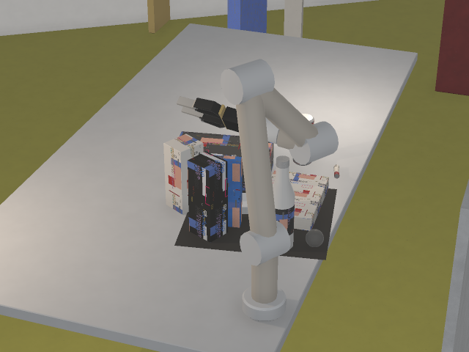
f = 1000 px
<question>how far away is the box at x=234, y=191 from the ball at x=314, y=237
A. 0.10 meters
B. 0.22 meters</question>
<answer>B</answer>
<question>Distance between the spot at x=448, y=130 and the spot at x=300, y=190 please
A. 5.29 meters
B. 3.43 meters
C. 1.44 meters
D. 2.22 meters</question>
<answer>D</answer>
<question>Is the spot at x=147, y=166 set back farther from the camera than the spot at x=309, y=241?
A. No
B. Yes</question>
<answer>B</answer>
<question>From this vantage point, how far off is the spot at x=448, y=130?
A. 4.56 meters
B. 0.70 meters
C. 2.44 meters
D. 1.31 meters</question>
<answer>A</answer>
